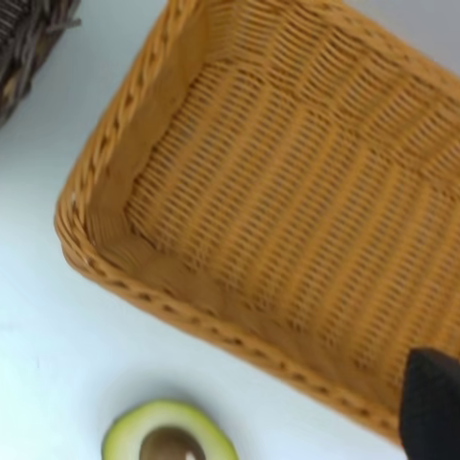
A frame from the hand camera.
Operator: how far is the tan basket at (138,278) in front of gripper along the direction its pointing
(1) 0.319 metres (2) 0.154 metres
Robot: 2
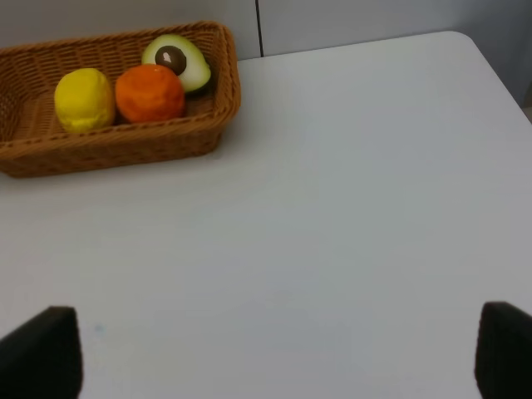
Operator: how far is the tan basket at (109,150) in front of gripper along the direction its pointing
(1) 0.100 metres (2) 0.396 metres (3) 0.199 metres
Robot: 2
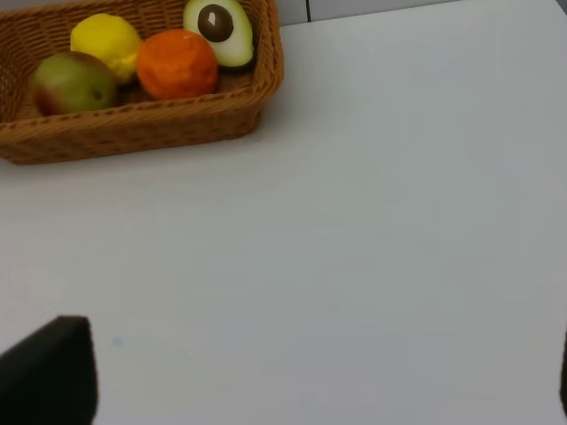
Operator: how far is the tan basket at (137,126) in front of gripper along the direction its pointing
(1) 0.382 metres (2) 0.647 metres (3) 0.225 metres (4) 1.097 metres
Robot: 1
